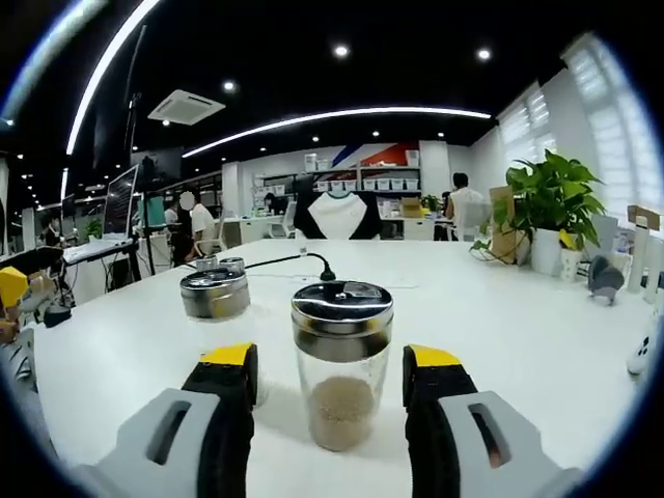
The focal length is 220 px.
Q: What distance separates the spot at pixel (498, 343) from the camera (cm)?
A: Around 20.3cm.
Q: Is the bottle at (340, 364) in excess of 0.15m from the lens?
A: No.
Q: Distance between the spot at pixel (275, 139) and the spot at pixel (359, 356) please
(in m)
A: Around 5.698m.
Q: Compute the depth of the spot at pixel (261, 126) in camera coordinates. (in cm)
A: Around 347.7cm.
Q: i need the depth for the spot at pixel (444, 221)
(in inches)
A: Around 98.4in.
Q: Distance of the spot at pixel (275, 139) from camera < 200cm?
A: No.
